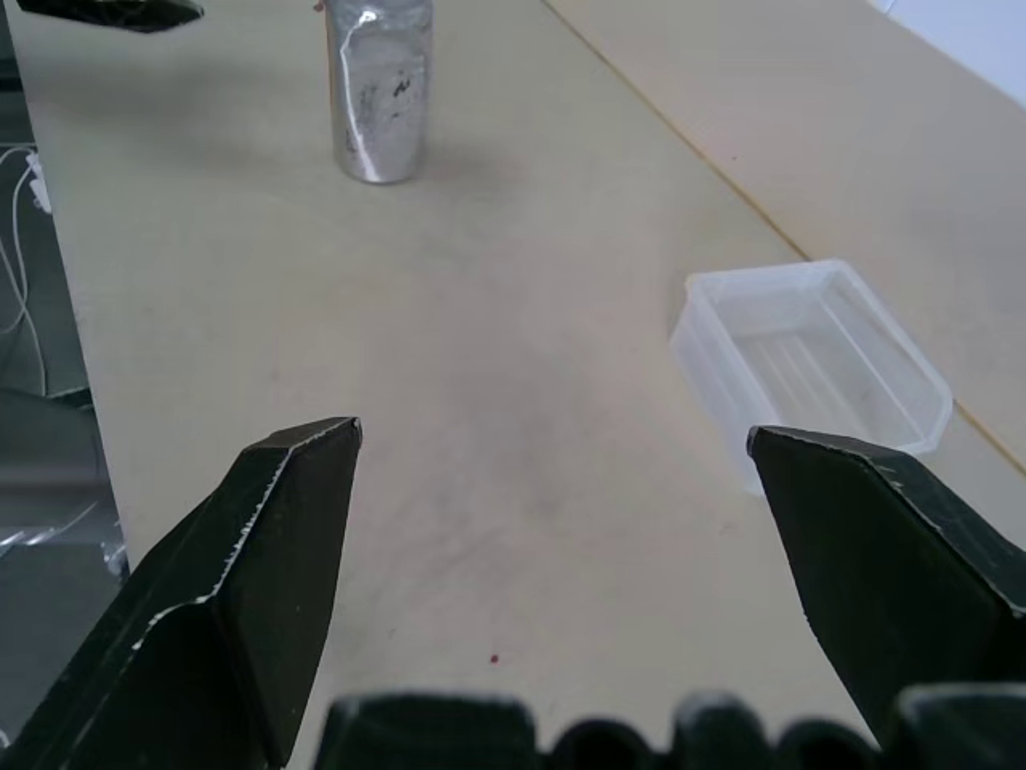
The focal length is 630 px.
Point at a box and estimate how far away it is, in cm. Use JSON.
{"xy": [810, 361], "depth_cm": 33.8}
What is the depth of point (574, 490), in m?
0.276
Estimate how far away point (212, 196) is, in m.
0.343
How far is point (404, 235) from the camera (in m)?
0.352
